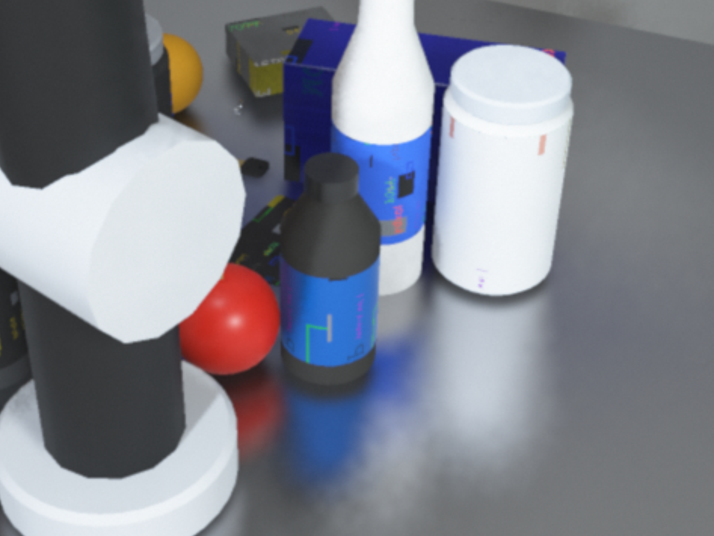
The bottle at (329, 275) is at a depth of 0.746 metres.
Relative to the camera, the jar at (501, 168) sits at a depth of 0.798 metres.
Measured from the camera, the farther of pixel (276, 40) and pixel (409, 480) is pixel (276, 40).
